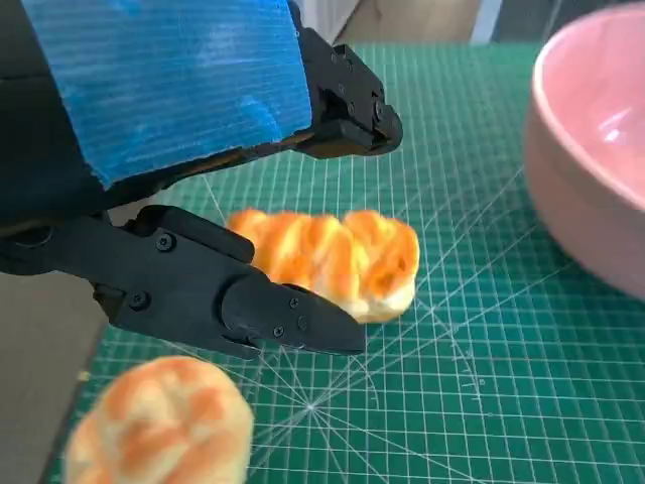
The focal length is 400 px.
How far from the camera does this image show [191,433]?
16.1 centimetres

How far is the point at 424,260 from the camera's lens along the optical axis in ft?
0.835

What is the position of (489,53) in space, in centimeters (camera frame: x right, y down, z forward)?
(16.6, -18.9, 38.8)

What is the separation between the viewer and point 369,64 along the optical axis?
1.259 ft

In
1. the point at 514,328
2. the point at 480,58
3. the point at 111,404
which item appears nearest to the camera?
the point at 111,404

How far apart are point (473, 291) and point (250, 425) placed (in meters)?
0.148

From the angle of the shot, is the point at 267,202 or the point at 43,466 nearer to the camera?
the point at 43,466

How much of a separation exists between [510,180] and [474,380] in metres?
0.156

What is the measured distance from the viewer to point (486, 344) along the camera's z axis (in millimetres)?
221

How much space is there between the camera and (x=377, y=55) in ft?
1.287

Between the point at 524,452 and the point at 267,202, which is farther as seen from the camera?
the point at 267,202

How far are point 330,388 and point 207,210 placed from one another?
153 millimetres

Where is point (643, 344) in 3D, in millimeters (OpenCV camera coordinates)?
(179, 55, 218)

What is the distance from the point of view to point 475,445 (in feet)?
0.631

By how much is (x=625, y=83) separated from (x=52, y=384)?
386mm

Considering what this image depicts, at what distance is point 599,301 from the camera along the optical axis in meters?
0.233

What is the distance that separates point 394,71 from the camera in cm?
37.7

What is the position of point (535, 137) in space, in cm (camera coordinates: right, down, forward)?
(10.9, -5.4, 19.9)

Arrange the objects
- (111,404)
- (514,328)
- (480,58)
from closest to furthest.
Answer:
(111,404)
(514,328)
(480,58)

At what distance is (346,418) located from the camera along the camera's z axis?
202 mm

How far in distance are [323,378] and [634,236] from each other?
0.523 feet

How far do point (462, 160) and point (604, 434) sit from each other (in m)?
0.196

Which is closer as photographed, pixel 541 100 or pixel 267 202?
pixel 541 100
